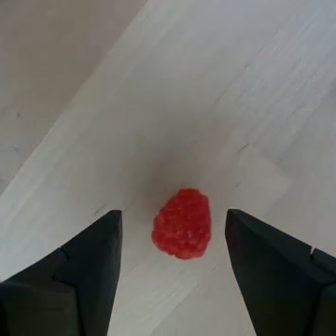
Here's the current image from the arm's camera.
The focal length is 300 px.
What forward advance puts the fingertips level with the red berry near (183, 224)? Answer in a sentence. Along the tool axis, the red berry near (183, 224) sits beyond the tool tip by 0.6 cm.
Gripper needs to face the red berry near (183, 224). What's the shift across and up/down? Answer in a sentence. To aim the arm at the red berry near (183, 224), jog it 0.7 cm to the right and 0.4 cm down.
